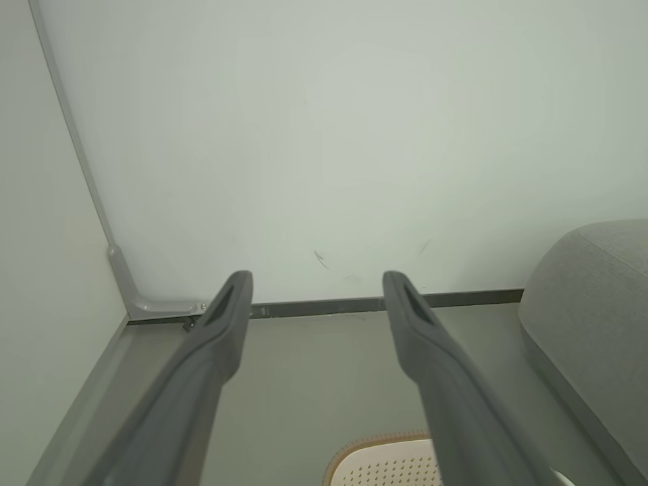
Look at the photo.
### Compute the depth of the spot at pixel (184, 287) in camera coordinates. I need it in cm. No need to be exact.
About 87 centimetres

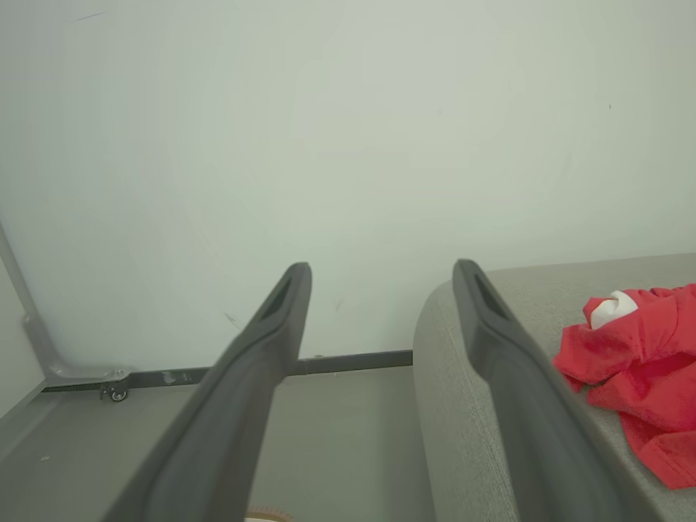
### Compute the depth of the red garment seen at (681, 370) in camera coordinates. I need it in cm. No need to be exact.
About 26 centimetres

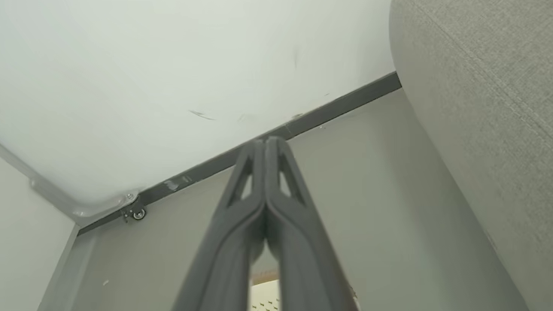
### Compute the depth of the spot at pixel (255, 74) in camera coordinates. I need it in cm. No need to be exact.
About 85 centimetres

